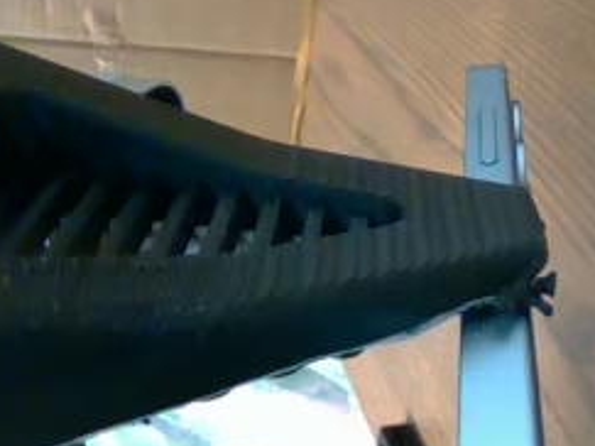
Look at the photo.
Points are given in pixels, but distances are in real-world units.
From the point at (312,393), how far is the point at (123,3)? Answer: ~0.497 metres
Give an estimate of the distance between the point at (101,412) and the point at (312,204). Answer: ~0.032 metres
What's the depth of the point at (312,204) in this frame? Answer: ~0.090 metres
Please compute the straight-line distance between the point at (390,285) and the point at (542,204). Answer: ~0.297 metres
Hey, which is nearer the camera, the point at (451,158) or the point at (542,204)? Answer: the point at (542,204)
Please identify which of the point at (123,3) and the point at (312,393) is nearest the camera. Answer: the point at (123,3)
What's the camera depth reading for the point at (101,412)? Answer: ~0.070 metres
